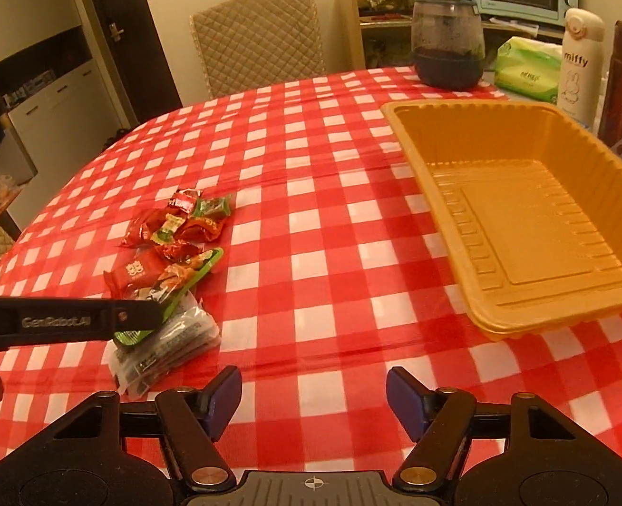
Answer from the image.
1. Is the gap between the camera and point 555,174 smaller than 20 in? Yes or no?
Yes
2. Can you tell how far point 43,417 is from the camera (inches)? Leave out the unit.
8.4
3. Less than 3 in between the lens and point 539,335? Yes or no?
No
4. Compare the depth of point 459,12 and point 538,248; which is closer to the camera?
point 538,248
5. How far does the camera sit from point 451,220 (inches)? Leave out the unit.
8.0
